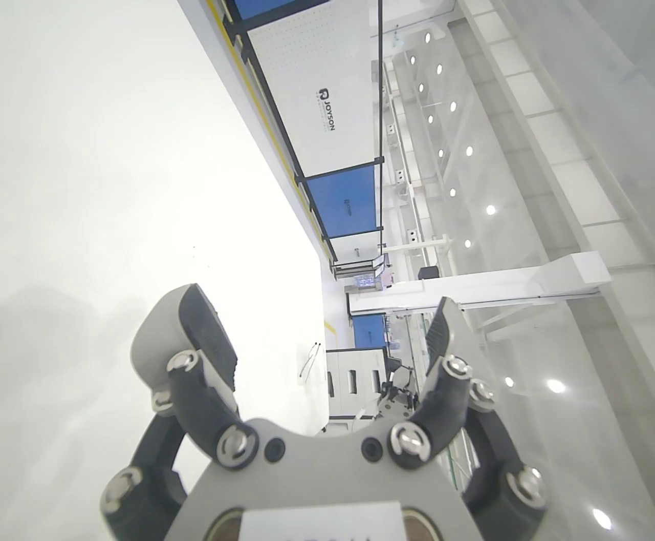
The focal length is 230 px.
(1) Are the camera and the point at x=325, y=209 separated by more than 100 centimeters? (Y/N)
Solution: Y
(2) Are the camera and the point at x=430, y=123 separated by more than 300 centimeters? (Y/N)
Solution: Y
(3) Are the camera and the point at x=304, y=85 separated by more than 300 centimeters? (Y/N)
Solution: N
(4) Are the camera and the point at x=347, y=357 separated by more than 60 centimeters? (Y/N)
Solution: Y
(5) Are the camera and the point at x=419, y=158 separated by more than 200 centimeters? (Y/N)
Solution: Y
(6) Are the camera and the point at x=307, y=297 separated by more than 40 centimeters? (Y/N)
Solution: Y
